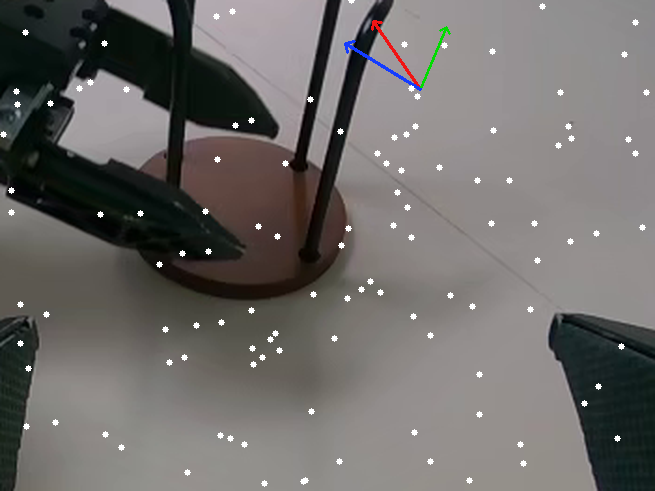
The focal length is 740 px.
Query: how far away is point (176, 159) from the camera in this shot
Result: About 0.302 meters.
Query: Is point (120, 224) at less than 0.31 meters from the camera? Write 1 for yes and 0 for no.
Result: 1
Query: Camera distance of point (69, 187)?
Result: The camera is 0.227 meters from point (69, 187).
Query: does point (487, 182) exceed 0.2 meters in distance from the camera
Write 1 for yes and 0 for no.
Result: 1
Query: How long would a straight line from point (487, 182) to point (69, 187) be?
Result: Estimated: 0.255 meters.
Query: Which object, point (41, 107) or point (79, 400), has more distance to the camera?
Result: Point (79, 400) is deeper.
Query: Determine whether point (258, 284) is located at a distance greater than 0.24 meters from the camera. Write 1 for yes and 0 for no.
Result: 1
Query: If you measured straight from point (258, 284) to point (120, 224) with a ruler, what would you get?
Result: Best guess: 0.093 meters.
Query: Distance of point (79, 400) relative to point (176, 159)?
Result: They're about 0.105 meters apart.
